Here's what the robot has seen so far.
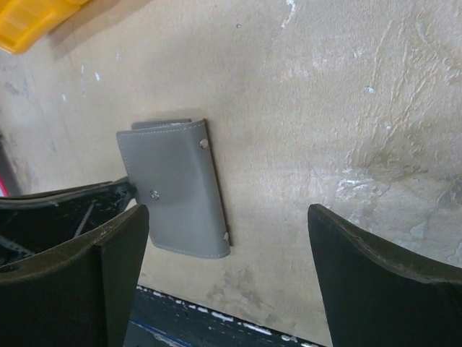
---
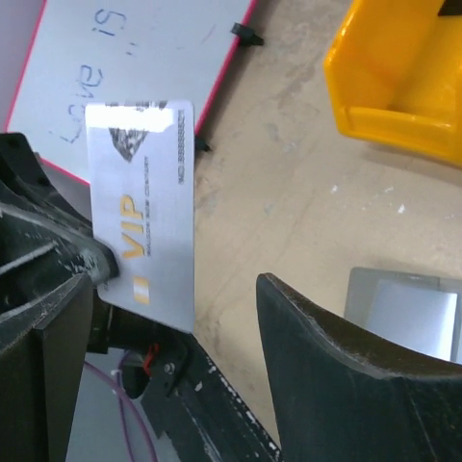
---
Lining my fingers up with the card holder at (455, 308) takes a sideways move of 18.3 cm right.
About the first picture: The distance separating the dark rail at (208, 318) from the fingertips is 19.6 cm.
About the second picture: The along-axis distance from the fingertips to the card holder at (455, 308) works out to 5.1 cm.
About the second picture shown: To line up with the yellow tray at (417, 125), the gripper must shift right.
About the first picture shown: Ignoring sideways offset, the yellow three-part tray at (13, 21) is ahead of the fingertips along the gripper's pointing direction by 16.2 cm.
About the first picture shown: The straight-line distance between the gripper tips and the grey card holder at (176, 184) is 9.1 cm.
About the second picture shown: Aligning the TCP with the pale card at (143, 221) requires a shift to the left.
